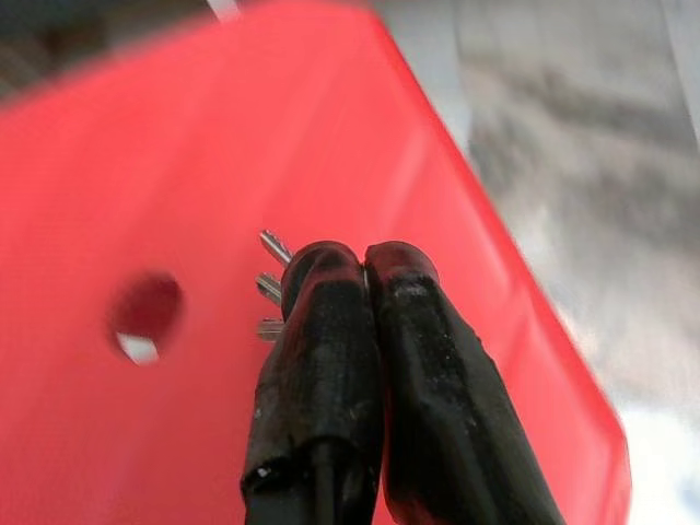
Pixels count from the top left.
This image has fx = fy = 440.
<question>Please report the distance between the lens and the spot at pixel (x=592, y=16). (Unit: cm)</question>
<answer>71.4</answer>
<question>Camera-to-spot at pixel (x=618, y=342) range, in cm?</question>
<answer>51.3</answer>
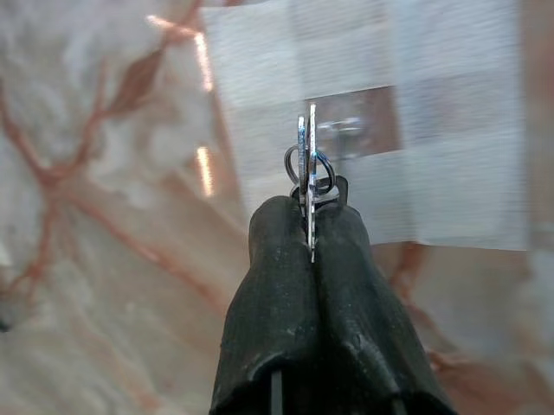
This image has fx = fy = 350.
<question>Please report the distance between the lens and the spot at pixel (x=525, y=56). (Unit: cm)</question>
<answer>9.7</answer>
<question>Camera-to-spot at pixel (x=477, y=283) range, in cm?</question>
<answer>12.3</answer>
